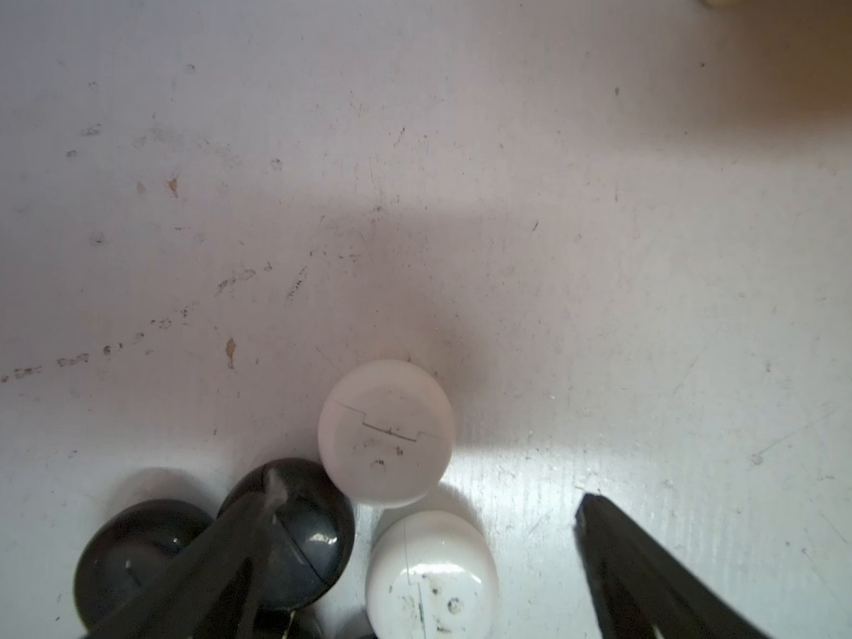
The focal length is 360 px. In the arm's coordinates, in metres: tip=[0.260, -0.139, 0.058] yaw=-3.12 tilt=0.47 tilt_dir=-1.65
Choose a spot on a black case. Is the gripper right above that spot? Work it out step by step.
Black case: at (296, 532)
Going straight down, the gripper lands at: (419, 472)
Offset right in the image ≈ -0.042 m
Offset up in the image ≈ -0.020 m
Image right, in the arm's axes = (cos(yaw), sin(yaw)) = (cos(-3.12), sin(-3.12)) = (-1.000, -0.022)
Image up, in the arm's axes = (-sin(yaw), cos(yaw)) = (0.022, -1.000)
Move = offset right × image right + offset up × image up = -0.042 × (-1.000, -0.022) + (-0.020) × (0.022, -1.000) = (0.042, 0.021) m
Goal = tip + move = (0.260, -0.139) + (0.042, 0.021) = (0.302, -0.118) m
Distance to move = √(0.042² + 0.021²) = 0.047 m
Lined up (within 0.02 m)? 0.047 ≥ 0.02, so no
